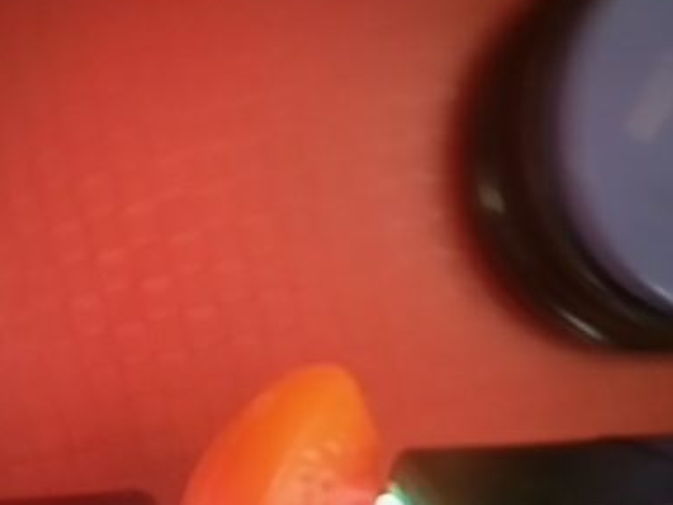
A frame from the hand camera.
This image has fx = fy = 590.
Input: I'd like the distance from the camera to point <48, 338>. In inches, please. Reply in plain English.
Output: Relative to the camera, point <48, 338> sits at a depth of 4.8 inches.
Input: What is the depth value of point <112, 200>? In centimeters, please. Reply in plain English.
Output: In camera coordinates, point <112, 200> has a depth of 12.5 centimeters.
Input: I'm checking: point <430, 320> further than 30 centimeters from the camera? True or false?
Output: false
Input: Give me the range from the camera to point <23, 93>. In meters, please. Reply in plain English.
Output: The camera sees point <23, 93> at a depth of 0.124 meters.
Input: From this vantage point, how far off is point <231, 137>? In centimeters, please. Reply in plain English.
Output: Point <231, 137> is at a depth of 12.7 centimeters.
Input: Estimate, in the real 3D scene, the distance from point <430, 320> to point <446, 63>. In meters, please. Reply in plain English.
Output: The vector from point <430, 320> to point <446, 63> has a length of 0.055 meters.
